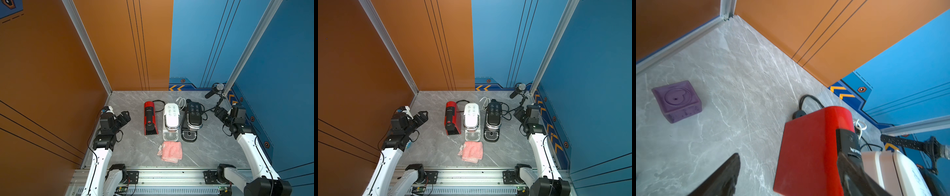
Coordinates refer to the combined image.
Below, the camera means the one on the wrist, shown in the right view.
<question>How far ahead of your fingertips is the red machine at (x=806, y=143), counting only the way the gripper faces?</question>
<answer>12.6 cm</answer>
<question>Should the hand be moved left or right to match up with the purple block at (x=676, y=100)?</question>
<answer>Left</answer>
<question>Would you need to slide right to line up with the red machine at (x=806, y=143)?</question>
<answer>Yes</answer>
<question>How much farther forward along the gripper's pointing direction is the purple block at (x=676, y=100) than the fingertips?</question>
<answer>12.2 cm</answer>
